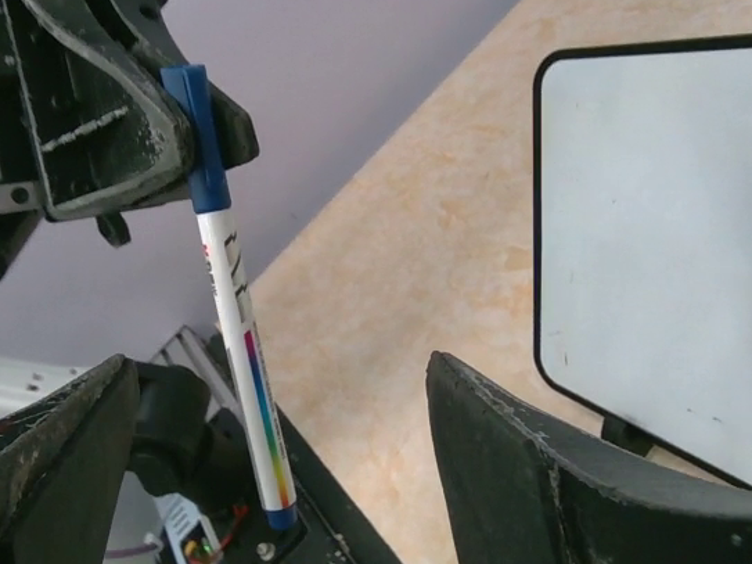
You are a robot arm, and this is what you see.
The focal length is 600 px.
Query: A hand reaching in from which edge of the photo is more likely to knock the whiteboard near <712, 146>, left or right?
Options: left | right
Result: right
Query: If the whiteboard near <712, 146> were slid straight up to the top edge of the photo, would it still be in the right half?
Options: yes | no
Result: yes
